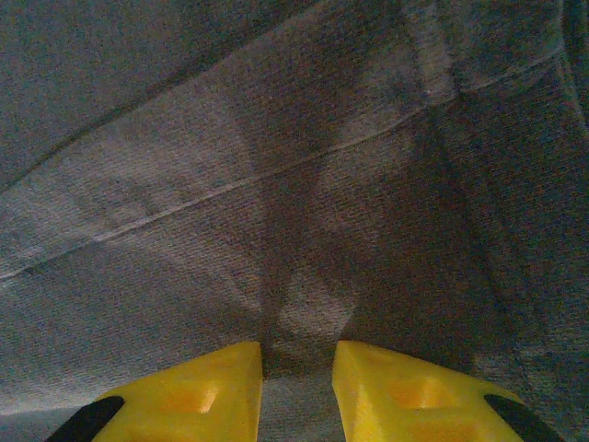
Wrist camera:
Vertical offset of the t-shirt seen at <277, 138> w.r.t. gripper axis, gripper frame. Reply in plain English.

Relative to where the jaws point in the wrist view, the t-shirt seen at <277, 138> is 53 millimetres up.

Along the approach direction, how far must the gripper still advance to reach the t-shirt seen at <277, 138>? Reply in plain English.

Ignoring sideways offset, the t-shirt seen at <277, 138> is ahead of the fingertips along the approach axis by 14 millimetres.

